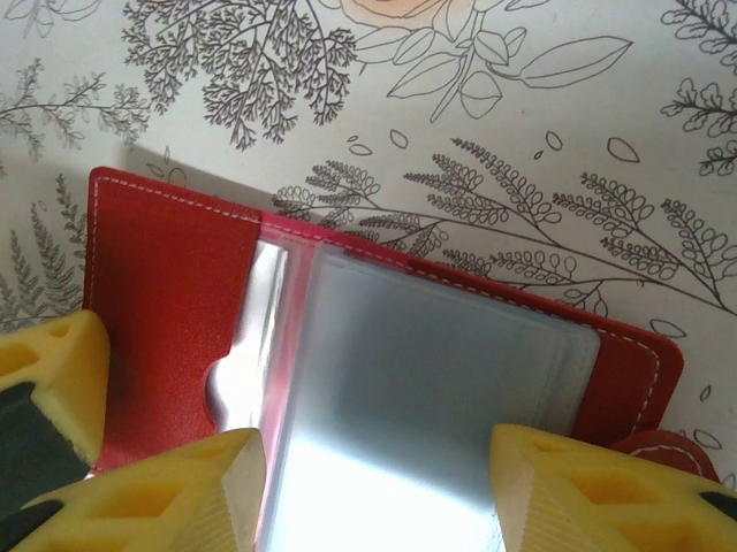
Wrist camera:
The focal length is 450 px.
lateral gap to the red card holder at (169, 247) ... left: 5.8 centimetres
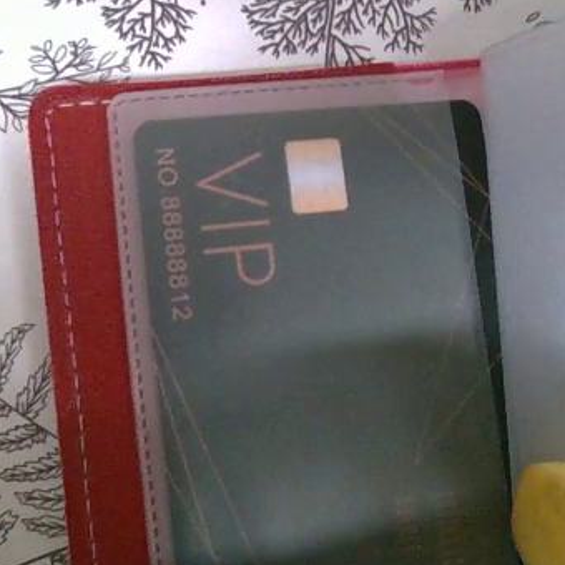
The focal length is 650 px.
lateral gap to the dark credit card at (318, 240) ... right: 1.1 centimetres
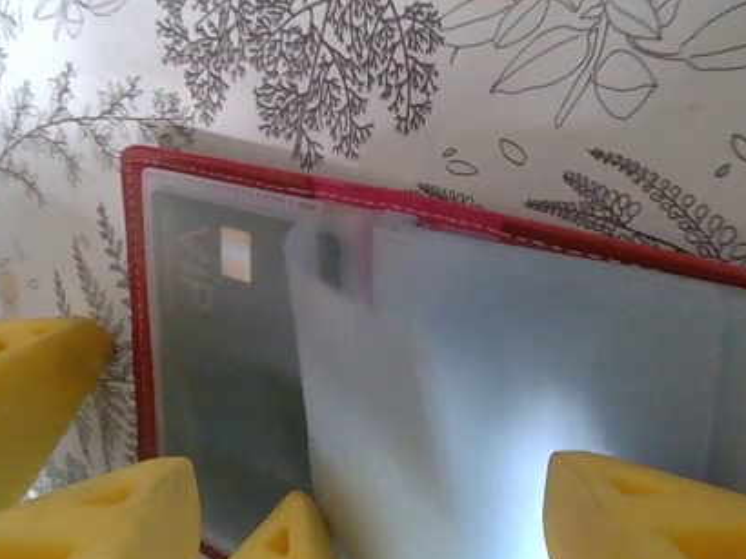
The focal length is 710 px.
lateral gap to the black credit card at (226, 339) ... left: 3.1 centimetres
